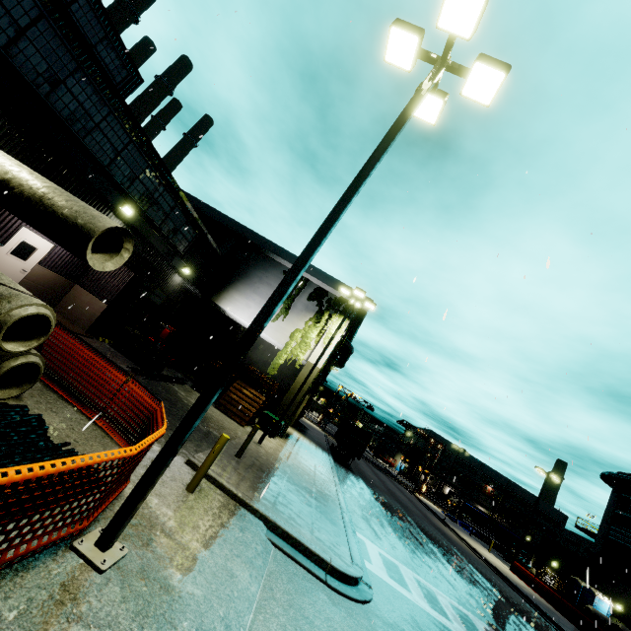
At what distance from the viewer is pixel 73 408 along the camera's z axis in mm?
7145

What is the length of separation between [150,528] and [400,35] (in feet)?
32.7

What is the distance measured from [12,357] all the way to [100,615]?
4564 millimetres

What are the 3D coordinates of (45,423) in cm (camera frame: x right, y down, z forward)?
(-474, 190, 555)

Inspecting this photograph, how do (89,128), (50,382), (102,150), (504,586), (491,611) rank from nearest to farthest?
(50,382)
(89,128)
(102,150)
(491,611)
(504,586)

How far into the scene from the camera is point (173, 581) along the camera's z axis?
14.2 feet

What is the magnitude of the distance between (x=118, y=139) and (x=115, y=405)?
376 inches

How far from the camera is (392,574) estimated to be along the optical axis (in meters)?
10.3

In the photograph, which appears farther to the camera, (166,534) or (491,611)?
(491,611)

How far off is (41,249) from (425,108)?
1487cm

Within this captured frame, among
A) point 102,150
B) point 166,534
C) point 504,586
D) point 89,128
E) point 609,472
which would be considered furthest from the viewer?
point 609,472

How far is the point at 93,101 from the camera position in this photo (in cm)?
988

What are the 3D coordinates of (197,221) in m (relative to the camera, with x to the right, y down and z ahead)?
(-6.34, -5.06, 16.97)

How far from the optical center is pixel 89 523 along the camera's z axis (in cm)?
401

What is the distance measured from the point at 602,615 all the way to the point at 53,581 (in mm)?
39002

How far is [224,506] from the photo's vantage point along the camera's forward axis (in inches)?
285

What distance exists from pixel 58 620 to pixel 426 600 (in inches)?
428

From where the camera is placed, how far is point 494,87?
6.07m

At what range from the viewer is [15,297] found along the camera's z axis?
532cm

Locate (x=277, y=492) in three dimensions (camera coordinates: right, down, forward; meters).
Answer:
(-1.19, 5.53, 9.86)

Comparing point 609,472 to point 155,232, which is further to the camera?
point 609,472

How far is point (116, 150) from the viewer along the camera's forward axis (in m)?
11.4

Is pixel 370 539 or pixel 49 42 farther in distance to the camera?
pixel 370 539
